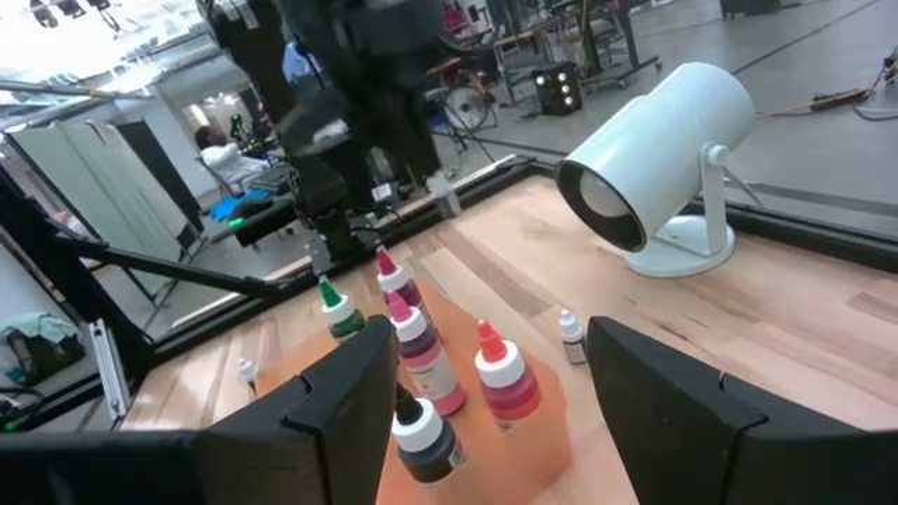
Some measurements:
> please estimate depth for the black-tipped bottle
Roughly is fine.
10 in
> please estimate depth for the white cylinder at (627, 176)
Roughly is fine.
15 in
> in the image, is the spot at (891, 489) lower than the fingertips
yes
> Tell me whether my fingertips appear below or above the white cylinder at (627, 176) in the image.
below
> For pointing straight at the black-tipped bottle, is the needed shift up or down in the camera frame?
down
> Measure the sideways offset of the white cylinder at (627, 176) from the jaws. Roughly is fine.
5 in to the right
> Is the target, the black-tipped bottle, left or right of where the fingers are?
left
